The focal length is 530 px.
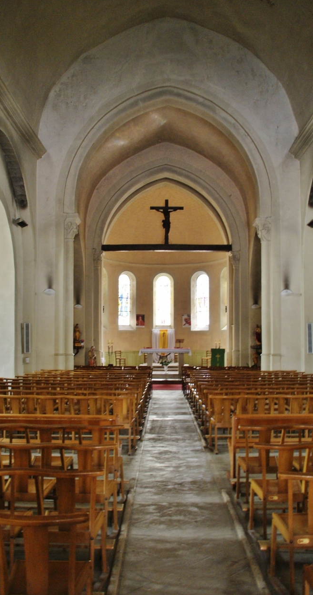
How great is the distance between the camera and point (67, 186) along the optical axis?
612 inches

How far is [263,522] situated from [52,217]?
41.5 ft

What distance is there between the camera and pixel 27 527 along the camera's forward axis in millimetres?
2183

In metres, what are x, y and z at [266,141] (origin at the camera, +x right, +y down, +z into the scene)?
(3.17, -4.49, 15.49)

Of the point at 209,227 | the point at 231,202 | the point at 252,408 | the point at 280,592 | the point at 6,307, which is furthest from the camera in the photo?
the point at 209,227

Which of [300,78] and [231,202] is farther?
[231,202]

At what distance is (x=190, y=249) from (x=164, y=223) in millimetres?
1732

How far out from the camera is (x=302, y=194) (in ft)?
48.8

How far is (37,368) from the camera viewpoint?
15.0 metres

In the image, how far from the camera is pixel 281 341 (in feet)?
49.2

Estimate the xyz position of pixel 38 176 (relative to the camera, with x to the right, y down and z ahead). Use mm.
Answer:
(-3422, -3497, 15434)

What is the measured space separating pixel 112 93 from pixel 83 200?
12.4 feet

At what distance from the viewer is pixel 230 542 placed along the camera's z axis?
4005mm

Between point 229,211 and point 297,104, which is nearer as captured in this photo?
point 297,104

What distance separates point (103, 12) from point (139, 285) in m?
16.7

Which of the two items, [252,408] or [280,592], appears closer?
[280,592]

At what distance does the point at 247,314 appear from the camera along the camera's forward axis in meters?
20.3

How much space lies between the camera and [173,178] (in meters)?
21.5

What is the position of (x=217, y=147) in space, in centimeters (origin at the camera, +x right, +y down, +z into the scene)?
(212, -519, 1860)

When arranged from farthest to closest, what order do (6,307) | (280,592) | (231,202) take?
(231,202) → (6,307) → (280,592)

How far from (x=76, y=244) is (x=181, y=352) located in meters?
6.05

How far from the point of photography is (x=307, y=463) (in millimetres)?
3726

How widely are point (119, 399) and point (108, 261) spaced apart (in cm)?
2177
